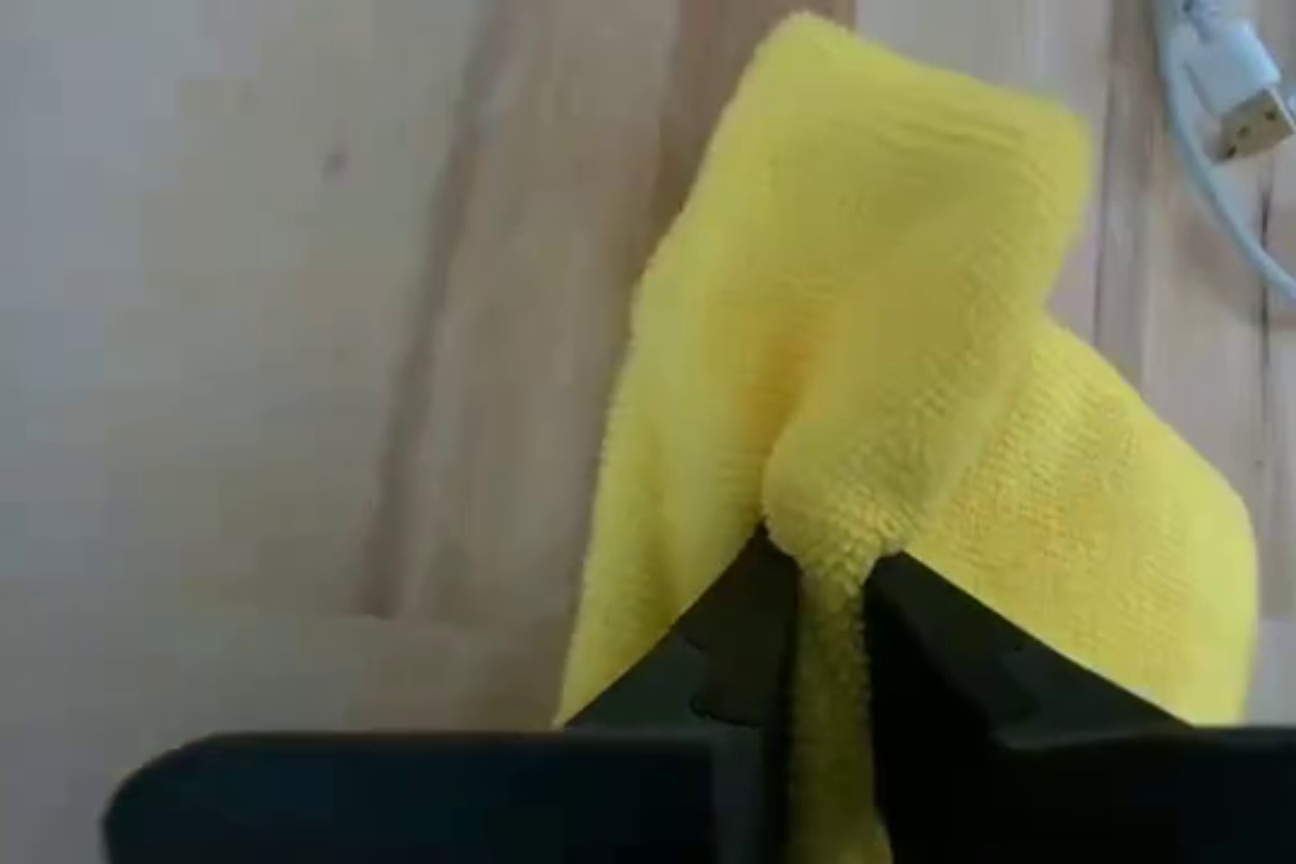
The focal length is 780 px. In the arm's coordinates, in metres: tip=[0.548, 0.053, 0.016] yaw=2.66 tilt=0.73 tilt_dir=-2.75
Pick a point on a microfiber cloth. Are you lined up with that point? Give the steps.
Microfiber cloth: pixel (865, 406)
Where the gripper would land, going straight down: (767, 568)
Error right in the picture ≈ -0.007 m, after correcting for the viewing angle (in raw pixels, the point is right of the landing spot)
Error up in the picture ≈ 0.019 m
Picture right, in the arm's axes = (cos(yaw), sin(yaw)) = (cos(2.66), sin(2.66)) = (-0.886, 0.463)
Picture up, in the arm's axes = (-sin(yaw), cos(yaw)) = (-0.463, -0.886)
Move = error right * picture right + error up * picture up = -0.007 * (-0.886, 0.463) + 0.019 * (-0.463, -0.886) = (-0.003, -0.020) m
New position = tip + move = (0.548, 0.053) + (-0.003, -0.020) = (0.545, 0.033) m
Length of the move = sqrt((-0.003)^2 + (-0.020)^2) = 0.02022 m
Lined up (within 0.02 m)? 0.02022 >= 0.02, so no
